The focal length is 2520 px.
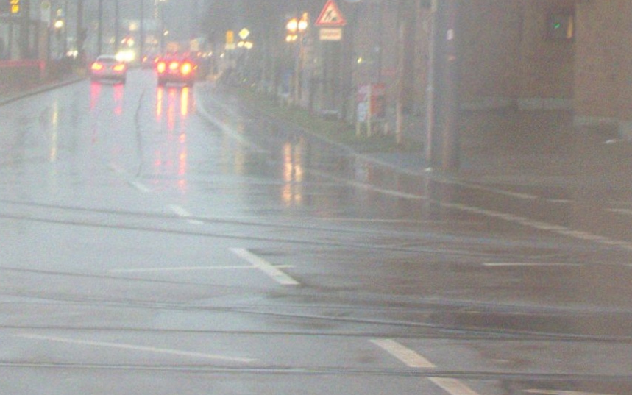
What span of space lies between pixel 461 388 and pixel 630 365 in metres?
1.37

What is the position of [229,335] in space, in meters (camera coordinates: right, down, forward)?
(-0.49, 0.77, 14.26)

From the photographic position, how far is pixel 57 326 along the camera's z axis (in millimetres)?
14547

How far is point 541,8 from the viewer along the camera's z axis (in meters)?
75.2

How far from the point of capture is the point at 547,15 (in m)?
73.5

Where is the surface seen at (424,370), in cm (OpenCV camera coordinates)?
(54, 86, 1278)

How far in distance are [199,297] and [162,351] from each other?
2.78 meters

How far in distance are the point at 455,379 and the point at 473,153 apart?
1126 inches

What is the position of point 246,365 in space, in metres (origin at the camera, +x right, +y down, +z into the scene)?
(-0.35, 0.85, 12.77)

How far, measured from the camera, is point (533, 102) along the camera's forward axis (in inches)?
2968

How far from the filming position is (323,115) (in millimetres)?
70178

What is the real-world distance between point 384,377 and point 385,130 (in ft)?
149

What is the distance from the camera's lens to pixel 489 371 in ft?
41.5

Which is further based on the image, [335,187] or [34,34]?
[335,187]

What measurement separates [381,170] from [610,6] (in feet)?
23.2

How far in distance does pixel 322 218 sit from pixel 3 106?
3254 centimetres

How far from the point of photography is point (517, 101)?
75.4 m

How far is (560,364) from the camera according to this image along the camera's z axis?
1323cm

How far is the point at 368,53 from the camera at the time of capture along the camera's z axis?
226 ft
